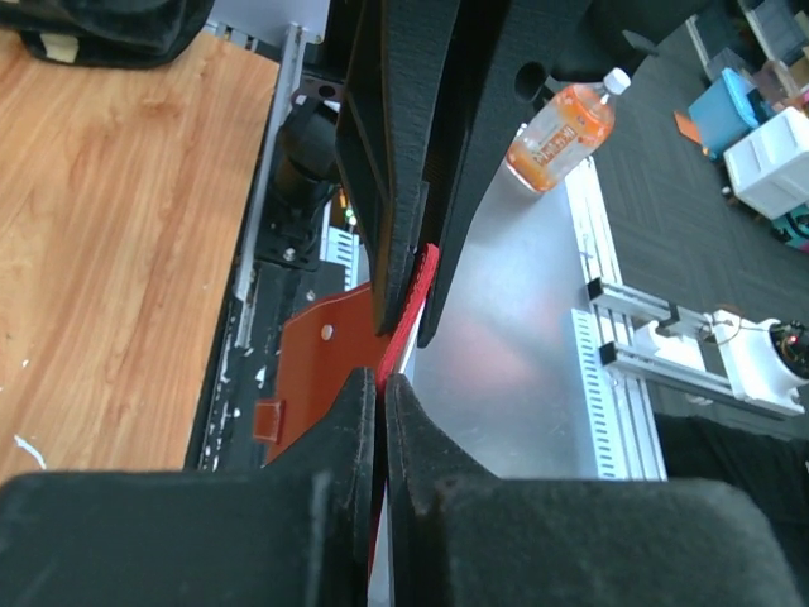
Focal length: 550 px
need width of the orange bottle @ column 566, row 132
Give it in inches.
roughly 3.6 inches
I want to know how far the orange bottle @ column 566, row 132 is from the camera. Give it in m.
roughly 0.775 metres
